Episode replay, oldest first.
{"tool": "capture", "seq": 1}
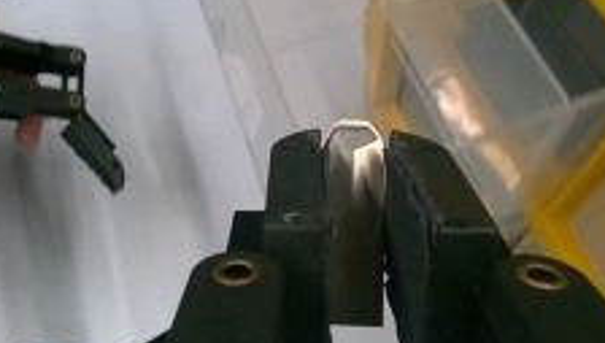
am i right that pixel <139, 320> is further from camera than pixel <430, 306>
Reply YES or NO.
YES
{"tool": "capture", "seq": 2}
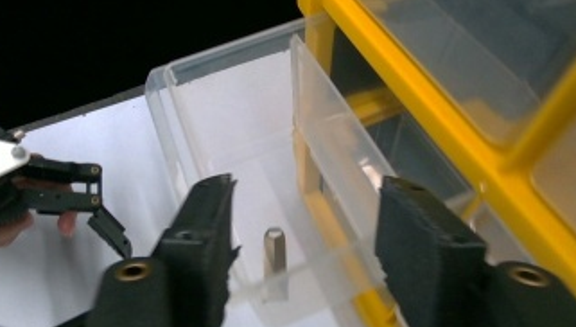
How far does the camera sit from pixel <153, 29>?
75.3 centimetres
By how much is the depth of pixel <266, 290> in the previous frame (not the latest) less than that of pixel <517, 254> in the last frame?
6.7 centimetres
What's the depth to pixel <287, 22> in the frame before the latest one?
26.2 centimetres
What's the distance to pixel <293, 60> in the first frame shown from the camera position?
40.0 centimetres
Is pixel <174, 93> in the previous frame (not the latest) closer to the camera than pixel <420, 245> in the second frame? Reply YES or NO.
NO
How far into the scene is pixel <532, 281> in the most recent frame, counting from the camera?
6.9 centimetres
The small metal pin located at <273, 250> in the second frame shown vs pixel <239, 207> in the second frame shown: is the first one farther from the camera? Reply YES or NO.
NO
